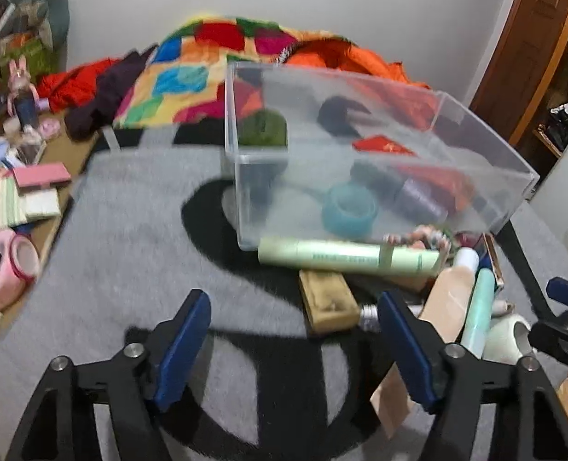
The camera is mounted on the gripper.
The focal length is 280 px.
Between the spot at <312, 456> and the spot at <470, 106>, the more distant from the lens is the spot at <470, 106>.
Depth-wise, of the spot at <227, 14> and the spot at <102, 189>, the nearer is the spot at <102, 189>.
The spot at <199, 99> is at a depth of 51 centimeters.
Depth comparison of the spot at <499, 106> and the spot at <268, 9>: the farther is the spot at <499, 106>.
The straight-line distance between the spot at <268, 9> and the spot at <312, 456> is 183 centimeters.
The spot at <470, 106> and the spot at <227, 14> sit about 207 centimeters from each other.
